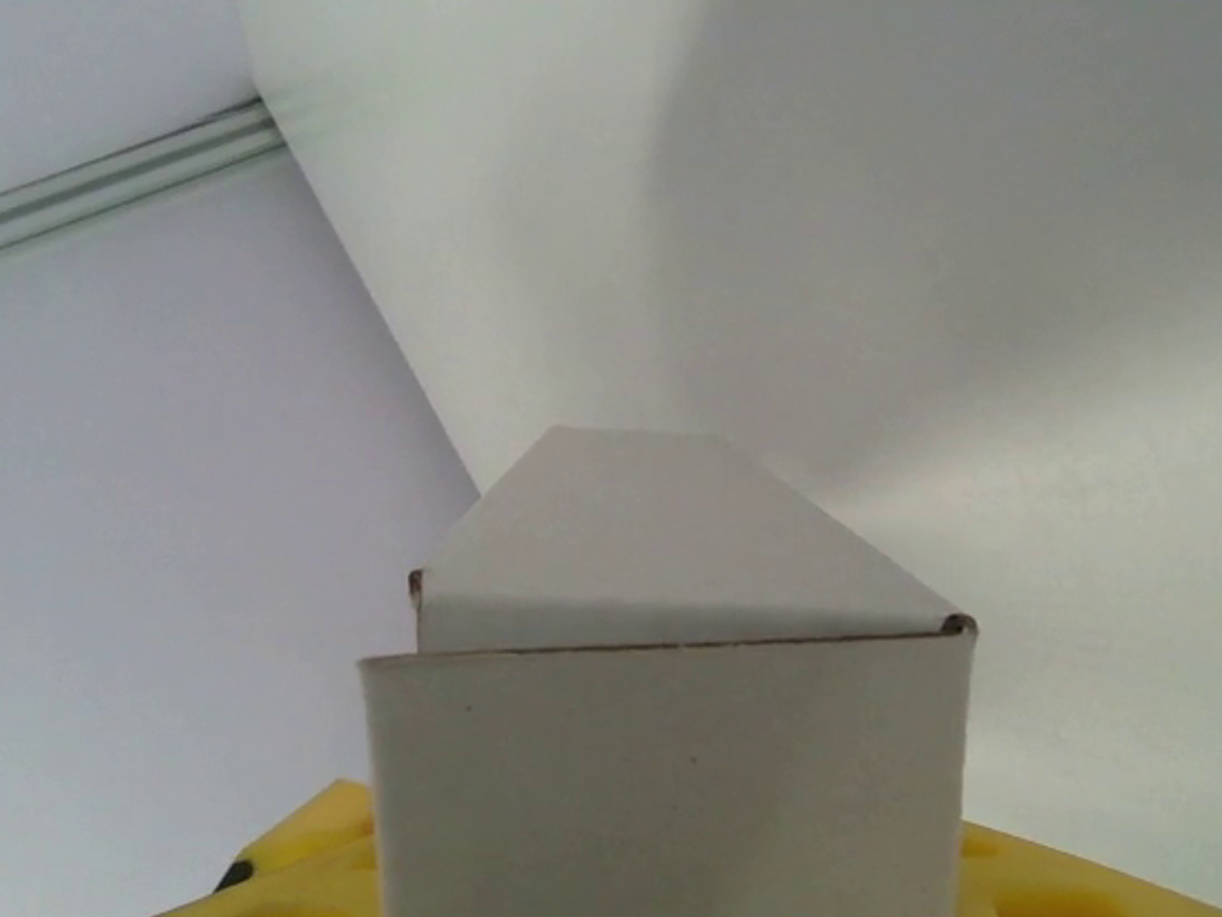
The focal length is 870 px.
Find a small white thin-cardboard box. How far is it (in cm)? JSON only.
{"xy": [667, 730], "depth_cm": 5.9}
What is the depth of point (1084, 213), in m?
0.13
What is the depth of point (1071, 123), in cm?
12.6
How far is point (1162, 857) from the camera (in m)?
0.19
